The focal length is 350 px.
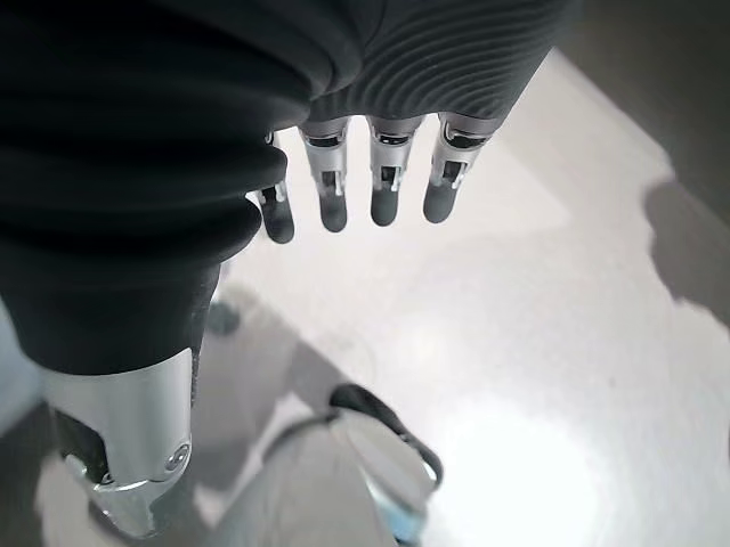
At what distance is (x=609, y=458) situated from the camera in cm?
51.8

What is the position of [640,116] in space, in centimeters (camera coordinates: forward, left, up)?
(62.9, -50.7, 28.9)

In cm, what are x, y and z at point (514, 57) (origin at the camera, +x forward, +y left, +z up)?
(7.3, -3.3, 4.6)

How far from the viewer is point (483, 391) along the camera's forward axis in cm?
55.9

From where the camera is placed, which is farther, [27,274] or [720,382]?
[720,382]

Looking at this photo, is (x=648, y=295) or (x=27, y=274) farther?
(x=648, y=295)

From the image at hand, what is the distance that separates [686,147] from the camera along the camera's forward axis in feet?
2.00

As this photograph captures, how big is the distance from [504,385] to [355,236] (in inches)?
13.90

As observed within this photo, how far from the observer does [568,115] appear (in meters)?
0.65

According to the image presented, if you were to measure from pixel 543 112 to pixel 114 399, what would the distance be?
77.7cm

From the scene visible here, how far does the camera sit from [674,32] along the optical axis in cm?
65.8

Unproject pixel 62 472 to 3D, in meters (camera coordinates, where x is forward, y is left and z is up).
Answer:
(0.600, 0.510, -0.335)

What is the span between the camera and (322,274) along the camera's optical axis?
632 mm

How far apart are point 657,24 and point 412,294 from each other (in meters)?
0.71

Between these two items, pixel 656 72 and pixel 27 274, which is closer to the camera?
pixel 27 274

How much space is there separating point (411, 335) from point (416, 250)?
0.496 ft

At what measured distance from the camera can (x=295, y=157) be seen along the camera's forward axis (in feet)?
2.26

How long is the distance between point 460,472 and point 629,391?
28.6 cm

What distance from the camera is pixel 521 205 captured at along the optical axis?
0.62m

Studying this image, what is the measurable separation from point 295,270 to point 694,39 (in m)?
0.87

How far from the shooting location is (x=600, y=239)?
0.59 metres
